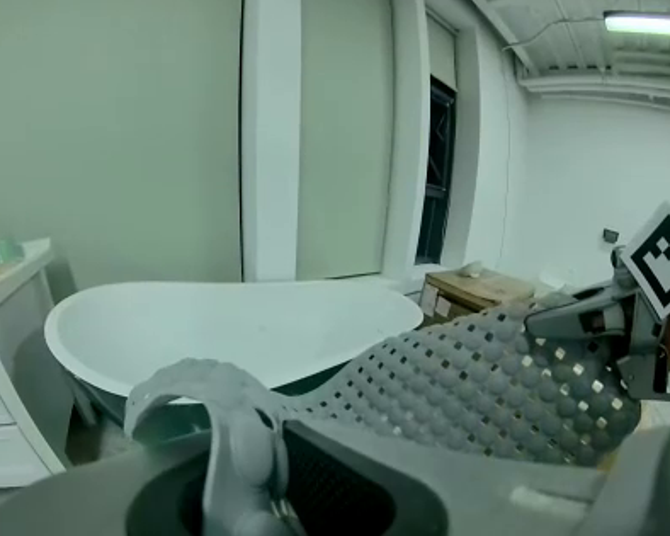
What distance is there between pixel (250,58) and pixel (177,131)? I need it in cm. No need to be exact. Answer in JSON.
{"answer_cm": 43}
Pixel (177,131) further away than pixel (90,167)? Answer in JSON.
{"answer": true}
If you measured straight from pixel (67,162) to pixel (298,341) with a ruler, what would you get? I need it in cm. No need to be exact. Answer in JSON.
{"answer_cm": 121}
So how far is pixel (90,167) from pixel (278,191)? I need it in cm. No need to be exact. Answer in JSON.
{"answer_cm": 75}
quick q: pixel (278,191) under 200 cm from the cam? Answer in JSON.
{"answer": true}
